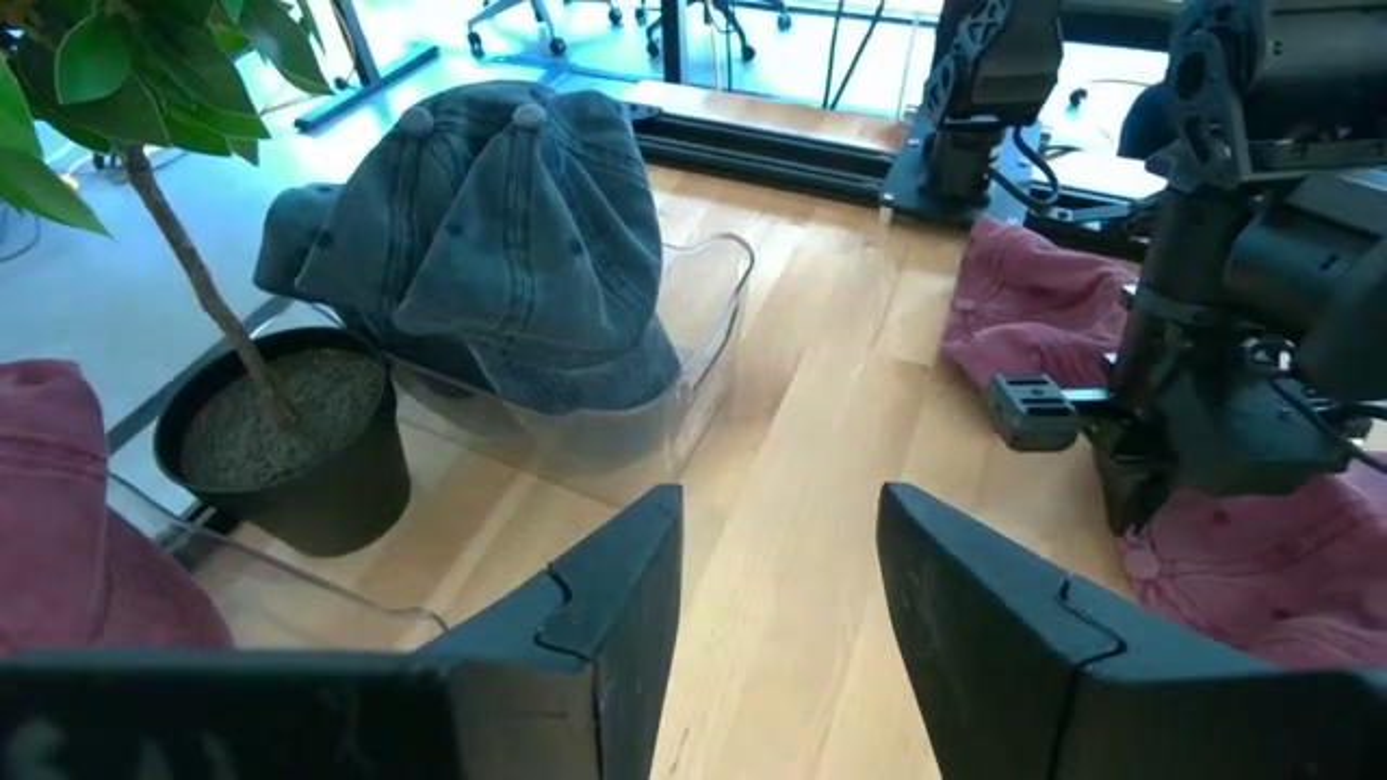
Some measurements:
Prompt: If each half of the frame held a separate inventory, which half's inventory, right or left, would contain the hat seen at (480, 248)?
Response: left

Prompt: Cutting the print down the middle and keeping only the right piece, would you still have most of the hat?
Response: no

